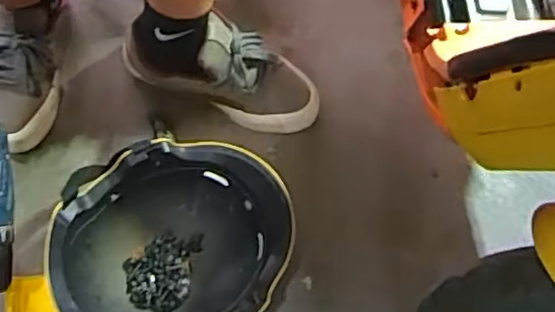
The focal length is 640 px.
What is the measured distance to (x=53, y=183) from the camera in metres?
0.795

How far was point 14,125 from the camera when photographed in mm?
768

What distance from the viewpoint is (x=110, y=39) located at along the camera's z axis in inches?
35.45

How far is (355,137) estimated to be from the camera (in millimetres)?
856

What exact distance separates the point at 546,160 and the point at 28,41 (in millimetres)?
585

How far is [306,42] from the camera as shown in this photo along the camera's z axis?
2.944 feet

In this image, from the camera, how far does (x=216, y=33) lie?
762mm

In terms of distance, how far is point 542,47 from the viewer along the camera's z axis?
433 millimetres

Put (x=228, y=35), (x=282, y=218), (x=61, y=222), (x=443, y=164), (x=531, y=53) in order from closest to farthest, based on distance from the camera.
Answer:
(x=531, y=53), (x=61, y=222), (x=282, y=218), (x=228, y=35), (x=443, y=164)

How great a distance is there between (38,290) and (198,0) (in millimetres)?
389

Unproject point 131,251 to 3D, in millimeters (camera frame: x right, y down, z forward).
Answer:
(-173, 113, 743)

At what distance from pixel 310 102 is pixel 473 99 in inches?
13.05

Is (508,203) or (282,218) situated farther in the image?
(508,203)

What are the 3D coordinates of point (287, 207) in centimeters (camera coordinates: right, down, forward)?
(0.9, 5.5, 69.3)

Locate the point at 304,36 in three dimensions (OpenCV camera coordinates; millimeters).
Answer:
(36, -169, 901)

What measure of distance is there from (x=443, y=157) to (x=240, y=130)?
0.870 ft

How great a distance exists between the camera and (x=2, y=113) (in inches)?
30.40

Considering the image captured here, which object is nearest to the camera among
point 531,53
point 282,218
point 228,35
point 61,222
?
point 531,53

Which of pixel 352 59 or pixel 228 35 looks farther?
pixel 352 59

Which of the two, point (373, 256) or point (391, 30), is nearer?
point (373, 256)

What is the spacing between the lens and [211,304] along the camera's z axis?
719 millimetres

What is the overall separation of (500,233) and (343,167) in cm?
20.3

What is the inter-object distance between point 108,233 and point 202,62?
0.233 m
